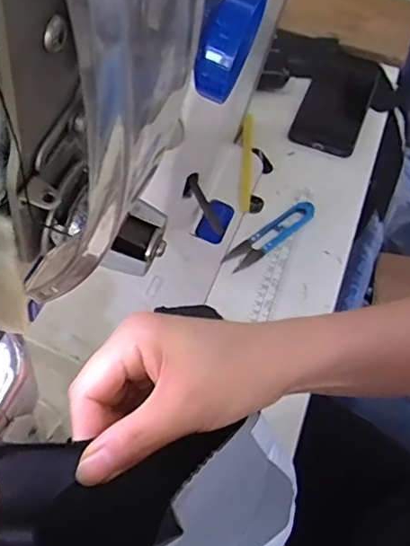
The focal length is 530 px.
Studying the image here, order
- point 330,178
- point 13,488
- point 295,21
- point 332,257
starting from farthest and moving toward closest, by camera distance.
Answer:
1. point 295,21
2. point 330,178
3. point 332,257
4. point 13,488

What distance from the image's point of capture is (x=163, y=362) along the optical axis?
0.257 m

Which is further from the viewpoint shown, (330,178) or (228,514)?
(330,178)

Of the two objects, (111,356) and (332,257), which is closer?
(111,356)

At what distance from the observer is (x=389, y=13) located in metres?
0.725

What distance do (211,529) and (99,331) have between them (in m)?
0.216

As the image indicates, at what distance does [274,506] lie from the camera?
29.6 cm

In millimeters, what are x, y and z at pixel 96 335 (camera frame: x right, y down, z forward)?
(-92, 53, 452)

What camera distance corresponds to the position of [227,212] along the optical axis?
1.800ft

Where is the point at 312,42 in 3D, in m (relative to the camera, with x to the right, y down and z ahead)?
(0.149, -0.320, 0.735)

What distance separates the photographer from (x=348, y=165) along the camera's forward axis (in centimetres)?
60.2

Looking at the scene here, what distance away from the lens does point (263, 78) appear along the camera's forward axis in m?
0.650

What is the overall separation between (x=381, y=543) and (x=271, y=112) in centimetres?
47.6

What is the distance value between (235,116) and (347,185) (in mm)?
151

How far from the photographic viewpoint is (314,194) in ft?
1.873

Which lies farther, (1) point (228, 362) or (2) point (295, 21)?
(2) point (295, 21)

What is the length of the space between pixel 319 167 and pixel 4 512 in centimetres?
47.8

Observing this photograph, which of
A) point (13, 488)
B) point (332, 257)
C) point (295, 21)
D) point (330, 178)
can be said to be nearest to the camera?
point (13, 488)

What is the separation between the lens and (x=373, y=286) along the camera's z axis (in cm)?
91.1

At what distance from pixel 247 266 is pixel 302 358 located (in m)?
0.245

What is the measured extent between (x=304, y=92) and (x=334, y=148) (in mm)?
106

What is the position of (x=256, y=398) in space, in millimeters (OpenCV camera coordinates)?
(26, 63, 265)

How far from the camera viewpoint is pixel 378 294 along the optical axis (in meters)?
0.913
